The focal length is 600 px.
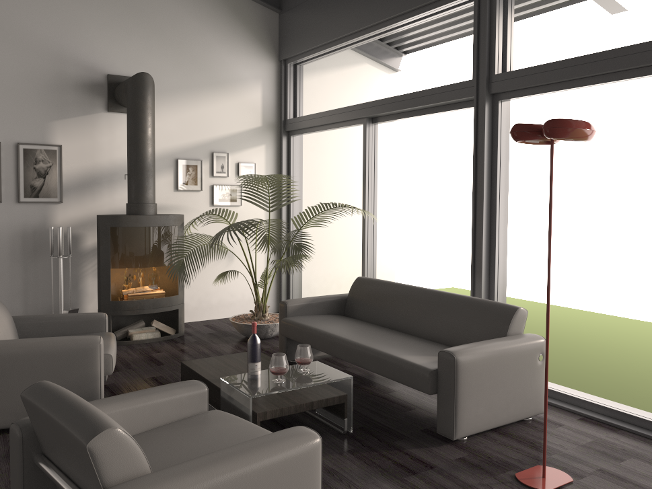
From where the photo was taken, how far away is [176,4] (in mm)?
6445

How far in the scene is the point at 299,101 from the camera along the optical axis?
7.21m

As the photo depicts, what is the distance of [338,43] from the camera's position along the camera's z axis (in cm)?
618

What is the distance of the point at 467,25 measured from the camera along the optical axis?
699 centimetres

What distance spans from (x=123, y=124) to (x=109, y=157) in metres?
0.37

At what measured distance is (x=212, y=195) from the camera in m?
6.84

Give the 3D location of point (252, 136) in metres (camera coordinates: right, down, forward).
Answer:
(-0.87, -1.28, 7.05)

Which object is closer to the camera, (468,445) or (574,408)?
(468,445)

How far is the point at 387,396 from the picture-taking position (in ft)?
14.1

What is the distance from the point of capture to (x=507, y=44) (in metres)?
4.52

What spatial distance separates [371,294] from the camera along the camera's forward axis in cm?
508

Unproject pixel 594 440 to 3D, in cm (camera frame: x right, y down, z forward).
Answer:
(158, 115, 353)

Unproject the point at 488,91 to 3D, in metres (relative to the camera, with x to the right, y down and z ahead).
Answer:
(1.24, -1.17, 4.52)

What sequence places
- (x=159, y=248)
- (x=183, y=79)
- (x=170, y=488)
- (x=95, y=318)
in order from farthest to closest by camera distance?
(x=183, y=79), (x=159, y=248), (x=95, y=318), (x=170, y=488)

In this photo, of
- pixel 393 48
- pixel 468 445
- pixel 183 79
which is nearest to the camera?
pixel 468 445

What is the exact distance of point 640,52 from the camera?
11.6ft

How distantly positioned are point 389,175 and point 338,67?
1.62 metres

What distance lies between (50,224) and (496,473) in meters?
4.78

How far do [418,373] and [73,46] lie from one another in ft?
15.6

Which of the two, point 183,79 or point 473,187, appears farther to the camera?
point 183,79

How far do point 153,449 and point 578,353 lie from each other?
434 cm

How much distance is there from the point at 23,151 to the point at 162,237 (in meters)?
1.56

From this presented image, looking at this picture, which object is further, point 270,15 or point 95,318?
point 270,15
